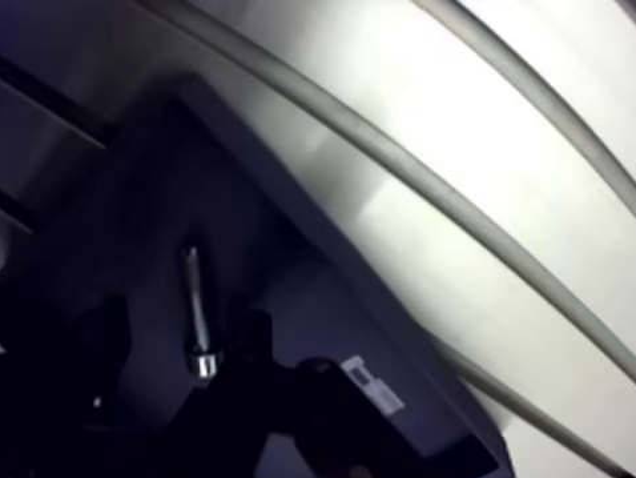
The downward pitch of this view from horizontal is 64°.
